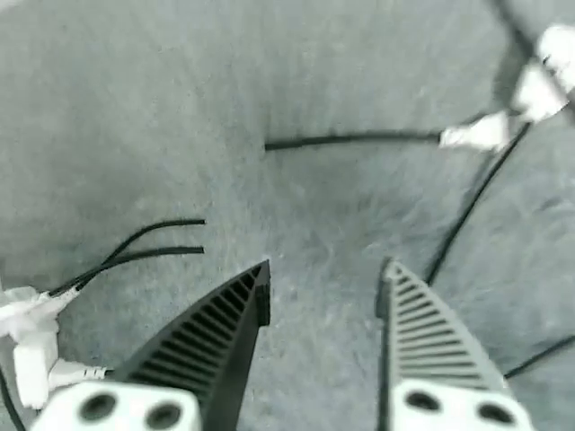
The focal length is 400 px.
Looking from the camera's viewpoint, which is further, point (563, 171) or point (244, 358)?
point (563, 171)

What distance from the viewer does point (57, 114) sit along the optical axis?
0.352 m

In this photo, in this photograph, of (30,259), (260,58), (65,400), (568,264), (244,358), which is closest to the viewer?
(65,400)

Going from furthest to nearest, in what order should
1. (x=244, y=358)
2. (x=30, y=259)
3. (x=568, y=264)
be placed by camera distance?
(x=30, y=259) > (x=568, y=264) > (x=244, y=358)

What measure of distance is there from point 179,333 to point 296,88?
0.252m

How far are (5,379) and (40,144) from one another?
8.14 inches

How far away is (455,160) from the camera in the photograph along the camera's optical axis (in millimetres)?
285

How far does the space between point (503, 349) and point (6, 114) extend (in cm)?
44.5

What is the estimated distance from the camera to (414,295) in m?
0.106

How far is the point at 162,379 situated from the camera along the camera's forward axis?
81 millimetres

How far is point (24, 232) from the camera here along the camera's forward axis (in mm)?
353

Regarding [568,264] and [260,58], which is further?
[260,58]

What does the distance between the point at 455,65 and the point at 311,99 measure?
0.104 m

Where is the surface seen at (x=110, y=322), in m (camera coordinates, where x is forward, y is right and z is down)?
(0.331, -0.144, 0.086)

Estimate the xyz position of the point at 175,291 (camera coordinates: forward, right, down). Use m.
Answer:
(0.321, -0.088, 0.059)

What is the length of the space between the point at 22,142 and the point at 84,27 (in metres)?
0.115

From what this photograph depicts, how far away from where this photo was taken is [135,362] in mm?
84

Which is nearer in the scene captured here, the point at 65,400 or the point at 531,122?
the point at 65,400

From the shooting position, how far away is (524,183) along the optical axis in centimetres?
27.5

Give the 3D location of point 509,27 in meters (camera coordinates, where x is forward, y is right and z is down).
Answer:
(0.281, 0.154, -0.131)

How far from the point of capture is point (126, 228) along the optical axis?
33.3 cm

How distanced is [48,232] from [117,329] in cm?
10.4

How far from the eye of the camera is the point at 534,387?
10.54 inches
